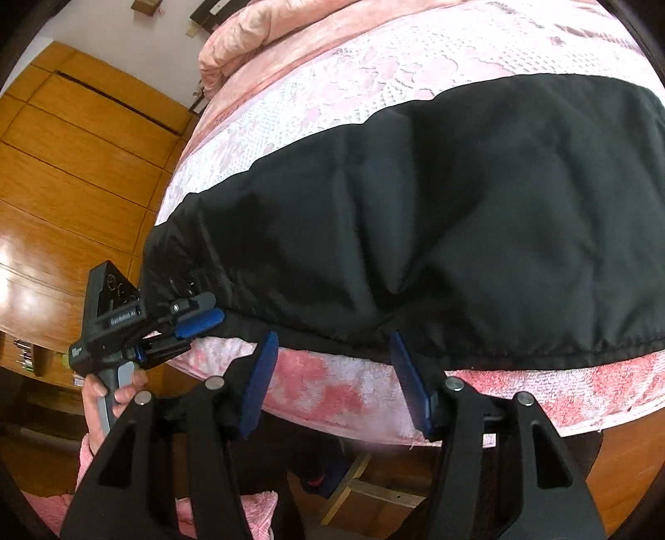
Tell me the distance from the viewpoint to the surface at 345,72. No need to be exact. 12 inches
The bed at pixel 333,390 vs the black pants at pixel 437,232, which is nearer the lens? the black pants
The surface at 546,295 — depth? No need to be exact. 4 inches
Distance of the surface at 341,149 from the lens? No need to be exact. 7 inches
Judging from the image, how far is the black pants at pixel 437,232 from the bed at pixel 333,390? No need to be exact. 5 inches
